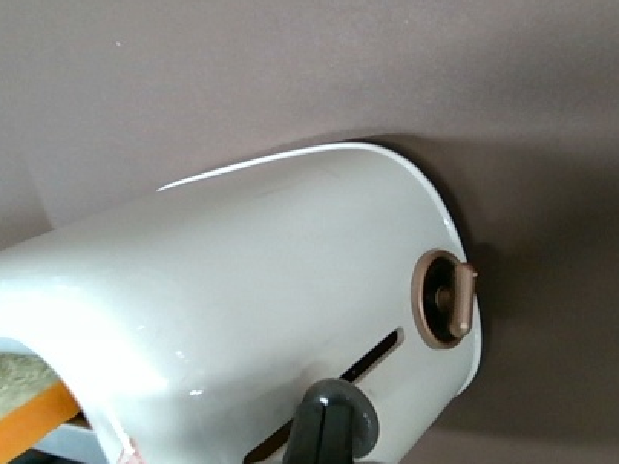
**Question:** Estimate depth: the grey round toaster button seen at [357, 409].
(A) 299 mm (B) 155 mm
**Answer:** (B) 155 mm

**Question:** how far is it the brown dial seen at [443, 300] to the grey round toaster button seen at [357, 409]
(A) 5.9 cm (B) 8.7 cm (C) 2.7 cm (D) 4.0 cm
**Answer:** (B) 8.7 cm

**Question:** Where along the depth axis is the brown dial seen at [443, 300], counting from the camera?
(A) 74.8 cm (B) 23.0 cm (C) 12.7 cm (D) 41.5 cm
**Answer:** (B) 23.0 cm

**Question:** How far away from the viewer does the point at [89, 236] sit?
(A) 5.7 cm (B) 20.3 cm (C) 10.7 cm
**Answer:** (B) 20.3 cm

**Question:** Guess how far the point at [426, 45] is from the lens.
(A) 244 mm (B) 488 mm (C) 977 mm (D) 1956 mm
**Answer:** (A) 244 mm

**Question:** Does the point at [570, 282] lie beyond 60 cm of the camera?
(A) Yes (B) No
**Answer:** (B) No

